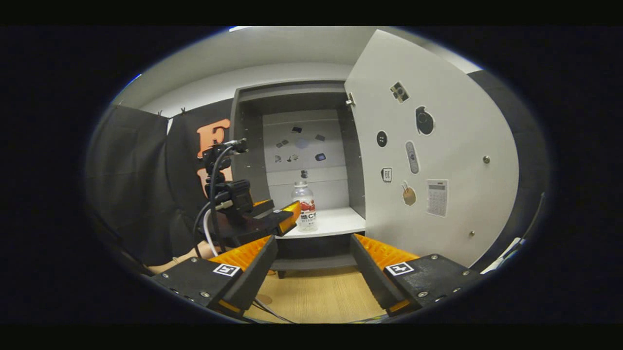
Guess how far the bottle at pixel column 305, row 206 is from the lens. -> 48.0 centimeters
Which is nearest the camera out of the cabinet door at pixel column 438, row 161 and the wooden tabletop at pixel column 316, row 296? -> the cabinet door
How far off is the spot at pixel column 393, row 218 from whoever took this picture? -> 30.8 centimeters
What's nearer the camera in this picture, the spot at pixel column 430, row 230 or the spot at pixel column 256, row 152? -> the spot at pixel column 430, row 230
